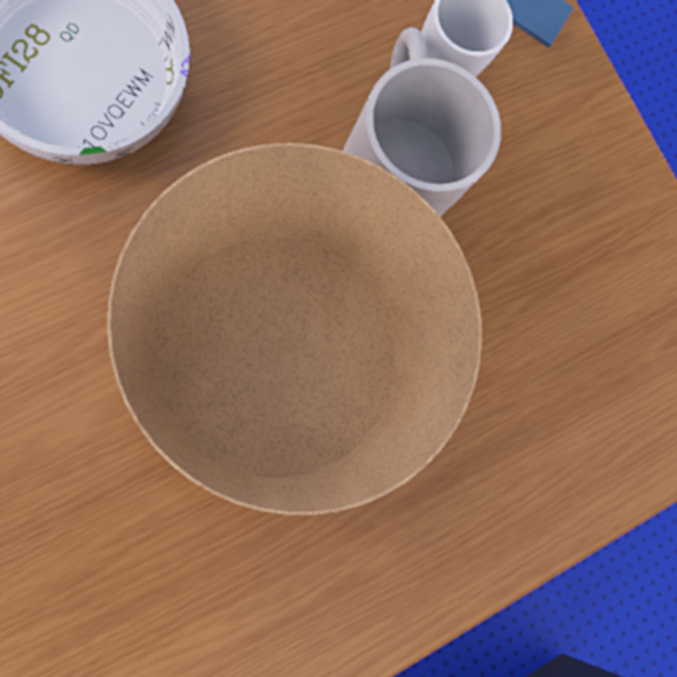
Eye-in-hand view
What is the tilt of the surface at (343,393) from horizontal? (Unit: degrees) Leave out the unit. 0
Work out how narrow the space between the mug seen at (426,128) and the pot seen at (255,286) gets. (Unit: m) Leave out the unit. 0.013
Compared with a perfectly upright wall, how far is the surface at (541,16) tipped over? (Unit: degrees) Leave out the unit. 90
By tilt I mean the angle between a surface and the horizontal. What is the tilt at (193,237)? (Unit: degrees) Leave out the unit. 75
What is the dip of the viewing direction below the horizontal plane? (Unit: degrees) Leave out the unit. 74
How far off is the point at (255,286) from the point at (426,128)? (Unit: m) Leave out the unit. 0.150
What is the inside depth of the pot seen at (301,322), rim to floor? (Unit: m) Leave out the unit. 0.089
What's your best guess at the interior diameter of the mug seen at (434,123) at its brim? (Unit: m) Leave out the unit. 0.069
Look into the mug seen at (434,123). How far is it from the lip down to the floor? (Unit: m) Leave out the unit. 0.063
